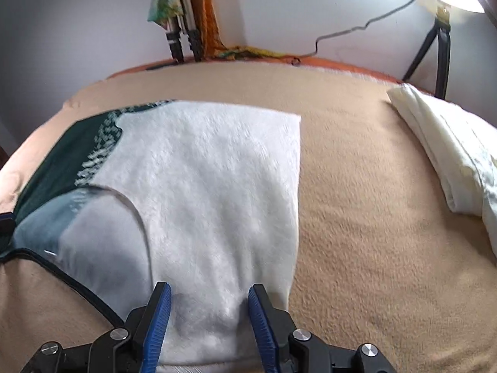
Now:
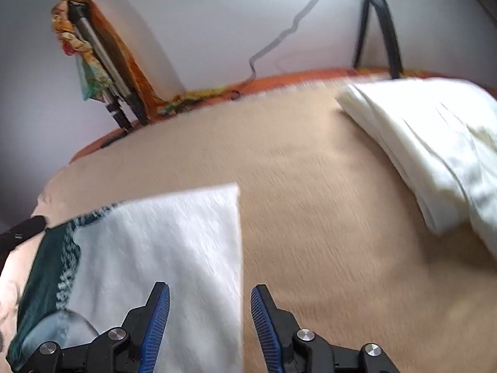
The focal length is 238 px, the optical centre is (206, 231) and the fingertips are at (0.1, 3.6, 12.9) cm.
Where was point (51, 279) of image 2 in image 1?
[73, 160]
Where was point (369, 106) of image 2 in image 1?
[416, 101]
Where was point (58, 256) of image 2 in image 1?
[91, 137]
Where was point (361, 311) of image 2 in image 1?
[396, 241]
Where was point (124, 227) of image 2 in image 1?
[184, 115]
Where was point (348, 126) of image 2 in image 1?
[392, 115]
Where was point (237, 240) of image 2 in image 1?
[297, 155]
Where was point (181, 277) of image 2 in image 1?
[244, 163]
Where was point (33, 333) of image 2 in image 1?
[35, 212]
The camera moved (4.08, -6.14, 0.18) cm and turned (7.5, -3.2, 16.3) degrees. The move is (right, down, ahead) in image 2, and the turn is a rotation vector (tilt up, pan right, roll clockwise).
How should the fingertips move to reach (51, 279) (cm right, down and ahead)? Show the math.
In image 1: (73, 160)
Lens distortion: too large to triangulate
Depth by eye ~ 26.1 cm
Right of the camera ~ -20.5 cm
Down from the camera ~ 6.4 cm
From the fingertips = (right, down, depth) - fingertips = (-20.5, 6.4, 26.1) - (0.1, 3.6, 12.9) = (-20.6, 2.8, 13.2) cm
Would closing now pinch that exact spot? no
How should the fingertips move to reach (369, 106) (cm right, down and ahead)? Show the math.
In image 1: (416, 101)
Lens distortion: too large to triangulate
Depth by eye ~ 15.1 cm
Right of the camera ~ 14.3 cm
Down from the camera ~ -11.0 cm
From the fingertips = (right, down, depth) - fingertips = (14.3, -11.0, 15.1) - (0.1, 3.6, 12.9) = (14.2, -14.6, 2.2) cm
Would closing now pinch that exact spot? no
